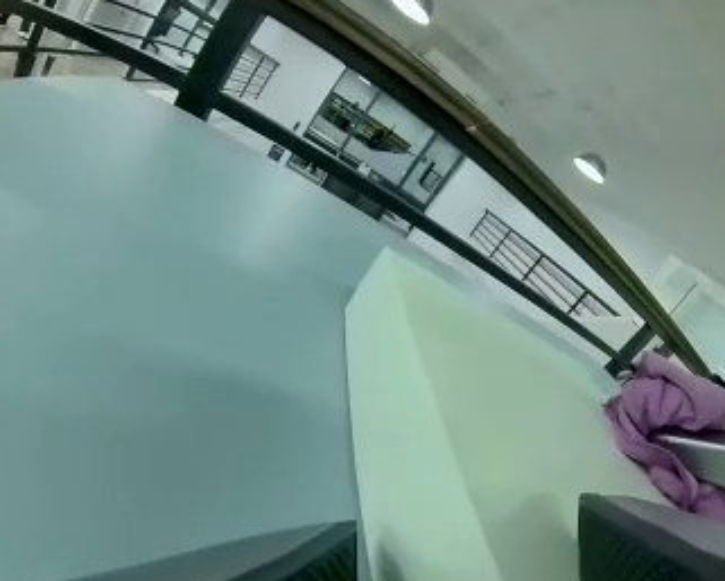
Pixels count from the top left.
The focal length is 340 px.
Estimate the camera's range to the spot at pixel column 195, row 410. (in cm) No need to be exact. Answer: 13 centimetres
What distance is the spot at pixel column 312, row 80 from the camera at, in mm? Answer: 5831 millimetres
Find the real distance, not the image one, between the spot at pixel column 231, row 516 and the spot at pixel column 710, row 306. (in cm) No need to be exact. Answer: 603 centimetres
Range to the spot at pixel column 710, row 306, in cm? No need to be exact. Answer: 336 centimetres
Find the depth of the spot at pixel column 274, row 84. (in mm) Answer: 5709 millimetres
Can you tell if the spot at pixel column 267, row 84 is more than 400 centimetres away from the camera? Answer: yes
